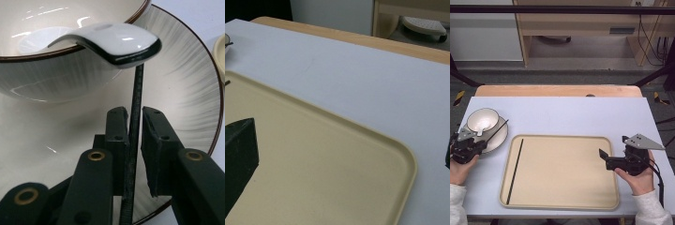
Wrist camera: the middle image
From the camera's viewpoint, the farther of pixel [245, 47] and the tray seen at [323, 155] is pixel [245, 47].
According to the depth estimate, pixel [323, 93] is 33.2 centimeters from the camera.
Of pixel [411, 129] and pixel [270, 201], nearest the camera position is pixel [270, 201].
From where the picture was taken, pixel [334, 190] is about 21.3 centimeters away.
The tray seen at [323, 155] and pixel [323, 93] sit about 12.0 centimeters from each other.
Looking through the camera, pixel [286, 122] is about 28.5 centimeters away.
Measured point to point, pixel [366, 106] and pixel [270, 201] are 18.0 centimeters apart.
